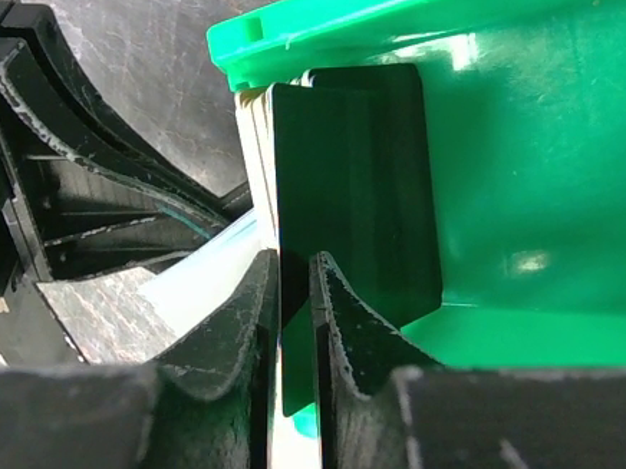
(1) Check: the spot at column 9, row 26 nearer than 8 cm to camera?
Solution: No.
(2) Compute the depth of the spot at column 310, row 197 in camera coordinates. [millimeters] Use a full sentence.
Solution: The distance between the lens and the spot at column 310, row 197 is 150 mm.
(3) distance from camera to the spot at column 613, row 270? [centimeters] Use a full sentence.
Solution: The depth of the spot at column 613, row 270 is 17.4 cm.
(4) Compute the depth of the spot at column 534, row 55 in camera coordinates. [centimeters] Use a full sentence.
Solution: Relative to the camera, the spot at column 534, row 55 sits at a depth of 16.9 cm.
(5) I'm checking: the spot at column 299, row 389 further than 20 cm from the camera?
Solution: No.
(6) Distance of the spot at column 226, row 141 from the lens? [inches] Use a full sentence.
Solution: The spot at column 226, row 141 has a depth from the camera of 10.5 in.
